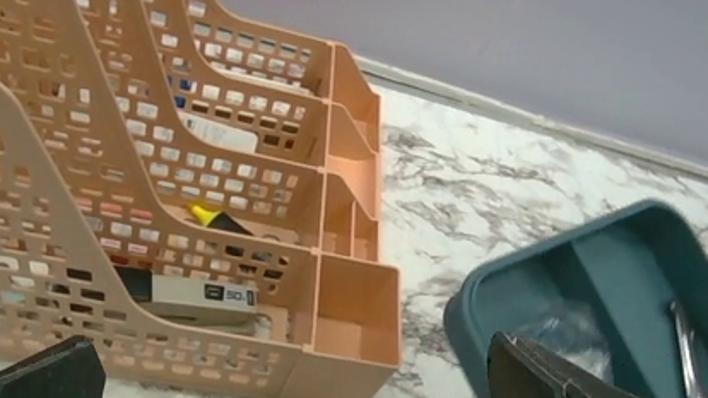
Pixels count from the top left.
Operator: Does aligning the hand with the teal divided tray @ [637, 260] involve moving right?
Robot: yes
Operator: Tell me how much farther the gripper must advance to line up with the teal divided tray @ [637, 260]. No need to be exact. Use a full sentence.
Robot: Counting only the direction the gripper points, the teal divided tray @ [637, 260] is ahead of the jaw tips by 15 centimeters.
